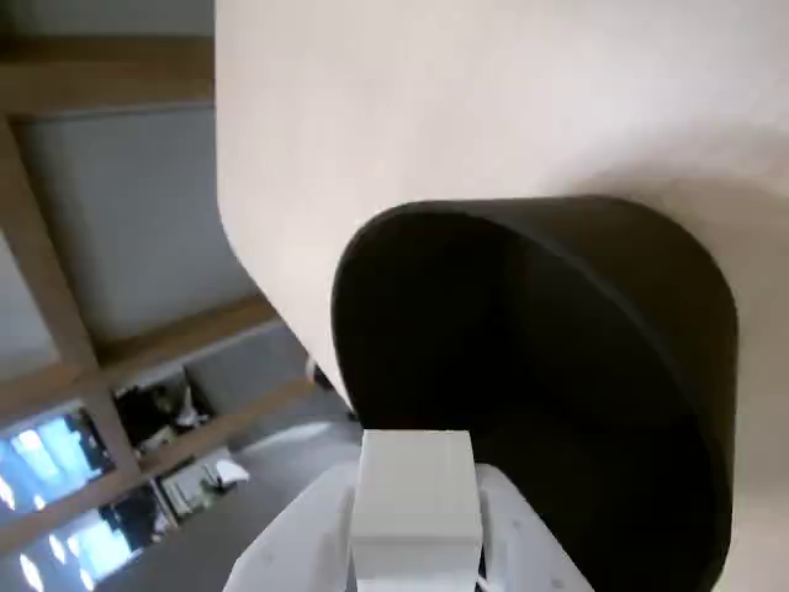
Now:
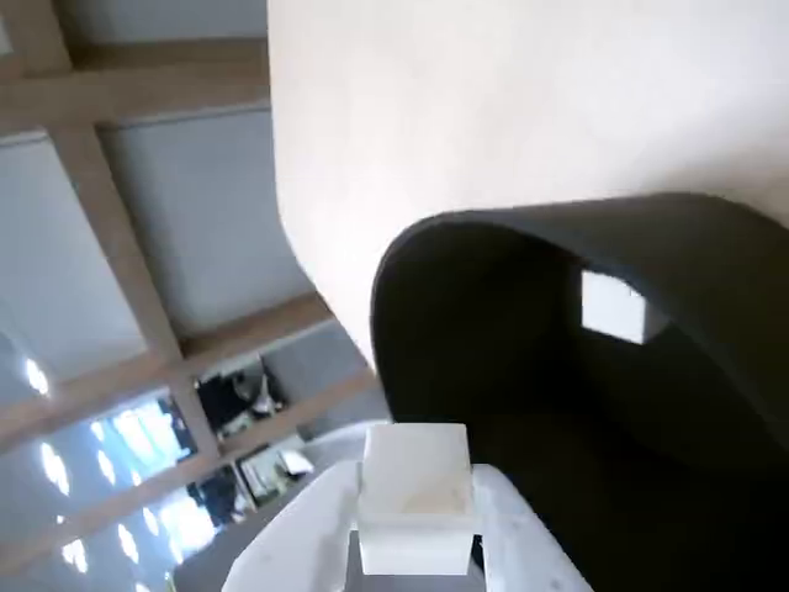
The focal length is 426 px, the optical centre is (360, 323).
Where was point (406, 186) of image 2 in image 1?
[352, 189]
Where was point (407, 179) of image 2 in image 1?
[354, 182]
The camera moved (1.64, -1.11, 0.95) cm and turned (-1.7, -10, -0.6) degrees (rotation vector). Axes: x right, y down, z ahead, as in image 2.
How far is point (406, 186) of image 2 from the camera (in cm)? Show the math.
Match in image 1: (352, 189)
Lens distortion: small
Without the rotation = (352, 189) rotated by (1.7, 10, 0.6) degrees = (429, 173)
Shift in x = 429 - 406 = 23 px
Pixels from centre = 429 - 360 = 69 px
Depth = (focal length * move right - pixels from centre * move ahead) / shift = (426 * 1.64 - 69 * 0.95) / 23 = (698.64 - 65.55) / 23 = 633.09 / 23 = 27.5 cm
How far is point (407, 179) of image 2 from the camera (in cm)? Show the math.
Match in image 1: (354, 182)
Lens distortion: small
Without the rotation = (354, 182) rotated by (1.7, 10, 0.6) degrees = (431, 166)
Shift in x = 431 - 407 = 24 px
Pixels from centre = 431 - 360 = 71 px
Depth = (focal length * move right - pixels from centre * move ahead) / shift = (426 * 1.64 - 71 * 0.95) / 24 = (698.64 - 67.45) / 24 = 631.19 / 24 = 26.3 cm
